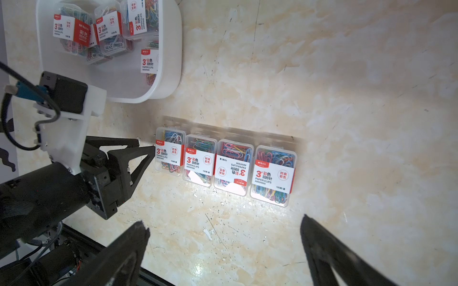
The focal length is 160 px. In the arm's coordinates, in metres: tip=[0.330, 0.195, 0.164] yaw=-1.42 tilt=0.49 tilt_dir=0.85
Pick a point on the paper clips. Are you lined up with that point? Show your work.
Paper clips: at (74, 32)
Going straight down, the gripper lands at: (255, 170)
Offset right in the picture ≈ -0.284 m
Offset up in the picture ≈ 0.191 m
Picture right, in the arm's axes = (cos(yaw), sin(yaw)) = (cos(-1.42), sin(-1.42)) = (0.150, -0.989)
Picture up, in the arm's axes = (-sin(yaw), cos(yaw)) = (0.989, 0.150)
Move = offset right × picture right + offset up × picture up = -0.284 × (0.150, -0.989) + 0.191 × (0.989, 0.150) = (0.146, 0.310) m
New position = tip + move = (0.330, 0.195) + (0.146, 0.310) = (0.476, 0.505) m
Length of the move = √(0.146² + 0.310²) = 0.343 m
Lined up (within 0.02 m)? 0.343 ≥ 0.02, so no
